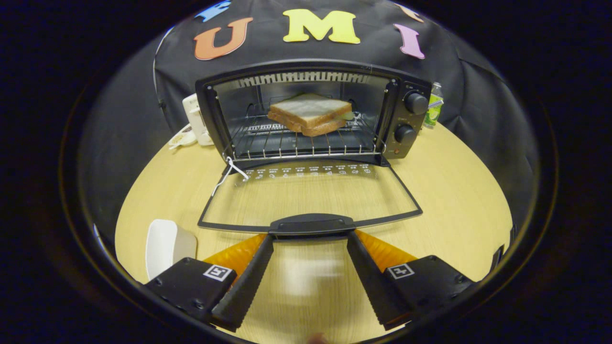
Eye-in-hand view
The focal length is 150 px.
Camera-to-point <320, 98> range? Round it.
0.24m

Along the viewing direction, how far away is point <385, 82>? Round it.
0.15m

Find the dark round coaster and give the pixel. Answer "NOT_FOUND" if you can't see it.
NOT_FOUND

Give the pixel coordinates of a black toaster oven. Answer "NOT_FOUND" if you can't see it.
<400, 114>

